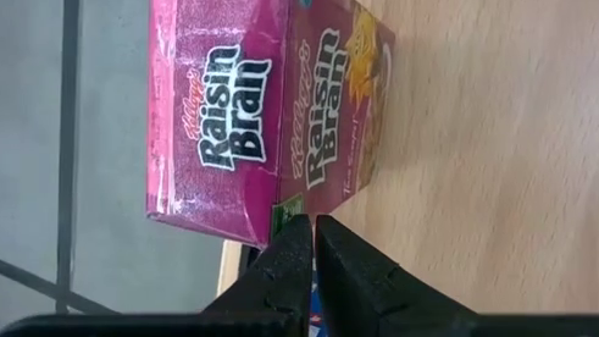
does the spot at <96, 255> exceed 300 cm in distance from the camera nope
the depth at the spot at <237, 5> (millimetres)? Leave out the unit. 89
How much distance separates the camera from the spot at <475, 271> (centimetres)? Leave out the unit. 20.3
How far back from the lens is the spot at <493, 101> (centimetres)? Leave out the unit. 18.8
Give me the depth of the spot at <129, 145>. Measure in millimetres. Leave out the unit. 1312
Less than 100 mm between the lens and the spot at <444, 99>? nope
